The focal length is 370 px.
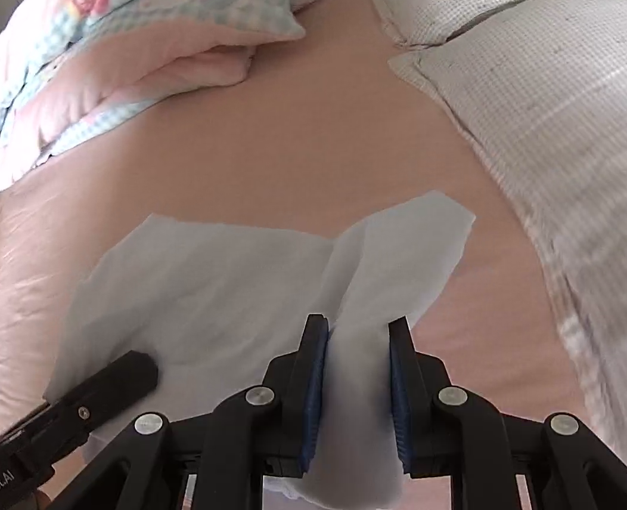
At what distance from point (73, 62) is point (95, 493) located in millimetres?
663

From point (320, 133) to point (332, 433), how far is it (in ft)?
1.073

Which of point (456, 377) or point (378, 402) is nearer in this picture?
point (378, 402)

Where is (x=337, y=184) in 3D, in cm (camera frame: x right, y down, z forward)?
(2.1, -6.4, 33.2)

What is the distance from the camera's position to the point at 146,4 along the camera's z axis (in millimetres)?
412

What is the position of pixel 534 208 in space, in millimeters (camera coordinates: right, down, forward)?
(146, -29, 213)

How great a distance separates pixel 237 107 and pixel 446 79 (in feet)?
0.937

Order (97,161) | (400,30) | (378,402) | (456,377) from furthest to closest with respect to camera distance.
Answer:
(97,161), (400,30), (456,377), (378,402)

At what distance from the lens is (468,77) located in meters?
0.294

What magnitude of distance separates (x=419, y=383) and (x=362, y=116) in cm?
33.1

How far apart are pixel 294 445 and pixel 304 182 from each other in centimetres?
30.0

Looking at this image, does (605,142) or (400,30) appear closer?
(605,142)

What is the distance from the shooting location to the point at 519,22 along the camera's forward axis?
275mm

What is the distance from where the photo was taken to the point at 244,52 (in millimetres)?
483

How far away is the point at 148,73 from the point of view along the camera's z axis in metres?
0.471

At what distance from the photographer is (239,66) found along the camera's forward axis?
485mm

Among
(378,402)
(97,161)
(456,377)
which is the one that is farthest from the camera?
(97,161)

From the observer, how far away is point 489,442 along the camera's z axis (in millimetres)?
61

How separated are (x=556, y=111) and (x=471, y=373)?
20.3 centimetres

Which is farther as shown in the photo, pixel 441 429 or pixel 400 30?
pixel 400 30

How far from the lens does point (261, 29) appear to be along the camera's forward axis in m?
0.428

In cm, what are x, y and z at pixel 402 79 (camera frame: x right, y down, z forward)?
(9.5, -19.5, 36.8)

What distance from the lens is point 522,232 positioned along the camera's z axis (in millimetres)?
228
